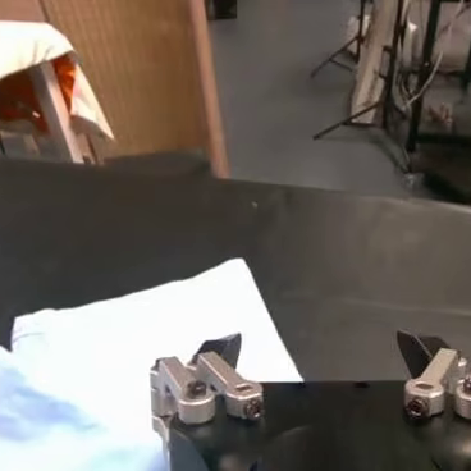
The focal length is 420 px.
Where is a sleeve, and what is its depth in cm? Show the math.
Pixel: (146, 335)
Edge pixels: (41, 382), (272, 321)
Apparent size = √((272 − 41)² + (382 − 321)²) = 239 px
Physical size ≈ 14.9 cm
Depth = focal length × physical size / apparent size = 420 × 14.9 / 239 = 26.2 cm
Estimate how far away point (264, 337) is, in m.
0.286
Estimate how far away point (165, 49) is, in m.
1.677
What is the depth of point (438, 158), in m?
2.137
